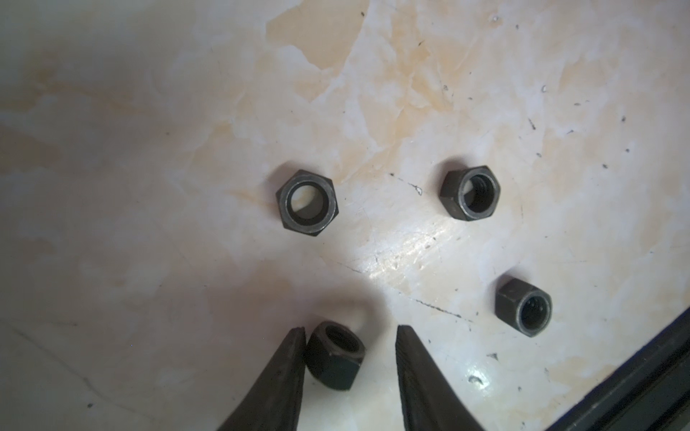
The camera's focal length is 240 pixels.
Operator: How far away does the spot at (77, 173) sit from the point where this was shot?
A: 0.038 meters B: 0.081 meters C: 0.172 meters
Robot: B
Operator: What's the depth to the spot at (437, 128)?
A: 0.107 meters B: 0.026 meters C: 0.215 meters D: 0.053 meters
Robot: A
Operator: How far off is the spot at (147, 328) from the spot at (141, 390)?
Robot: 0.022 meters.
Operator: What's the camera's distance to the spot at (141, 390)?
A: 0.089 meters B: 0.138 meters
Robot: A
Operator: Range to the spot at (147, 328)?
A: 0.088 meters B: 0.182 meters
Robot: A
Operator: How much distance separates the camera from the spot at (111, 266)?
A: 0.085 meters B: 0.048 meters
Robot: A
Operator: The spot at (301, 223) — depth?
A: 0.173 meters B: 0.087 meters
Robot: B
